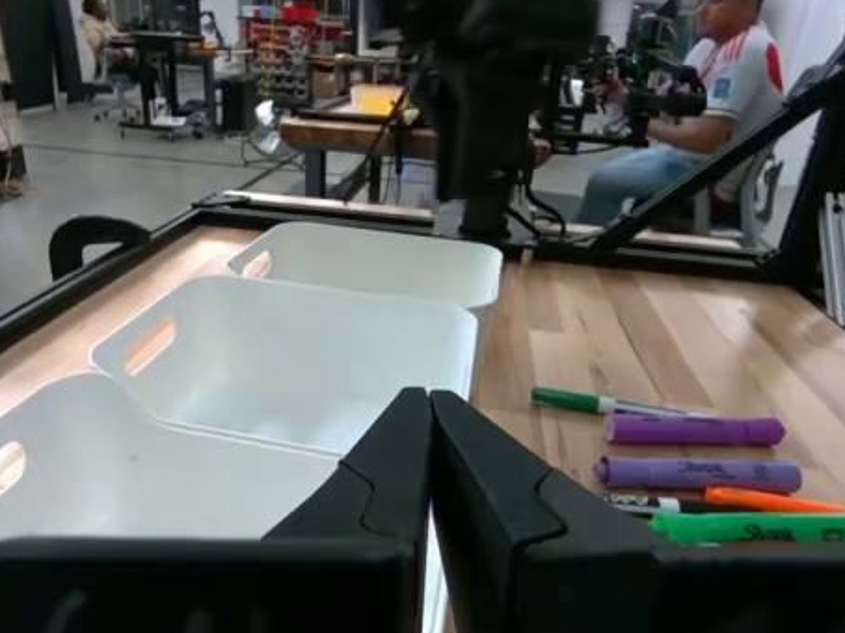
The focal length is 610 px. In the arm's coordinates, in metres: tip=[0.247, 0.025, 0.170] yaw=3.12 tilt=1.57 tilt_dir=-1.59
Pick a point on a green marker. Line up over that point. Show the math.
Green marker: at (717, 527)
Going straight down, the gripper lands: below the image
Gap right in the image ≈ 0.173 m
Gap up in the image ≈ 0.161 m
Image right, in the arm's axes = (cos(yaw), sin(yaw)) = (cos(3.12), sin(3.12)) = (-1.000, 0.022)
Image up, in the arm's axes = (-sin(yaw), cos(yaw)) = (-0.022, -1.000)
Move = gap right × image right + gap up × image up = 0.173 × (-1.000, 0.022) + 0.161 × (-0.022, -1.000) = (-0.177, -0.157) m
Goal = tip + move = (0.247, 0.025) + (-0.177, -0.157) = (0.070, -0.132) m
Length of the move = √((-0.177)² + (-0.157)²) = 0.237 m
Lined up before moving (within 0.02 m)? 0.237 ≥ 0.02, so no
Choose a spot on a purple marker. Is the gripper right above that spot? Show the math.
Purple marker: at (626, 471)
Going straight down, the gripper lands: below the image
Gap right in the image ≈ 0.140 m
Gap up in the image ≈ 0.204 m
Image right, in the arm's axes = (cos(yaw), sin(yaw)) = (cos(3.12), sin(3.12)) = (-1.000, 0.022)
Image up, in the arm's axes = (-sin(yaw), cos(yaw)) = (-0.022, -1.000)
Move = gap right × image right + gap up × image up = 0.140 × (-1.000, 0.022) + 0.204 × (-0.022, -1.000) = (-0.144, -0.201) m
Goal = tip + move = (0.247, 0.025) + (-0.144, -0.201) = (0.103, -0.176) m
Length of the move = √((-0.144)² + (-0.201)²) = 0.247 m
Lined up (within 0.02 m)? 0.247 ≥ 0.02, so no
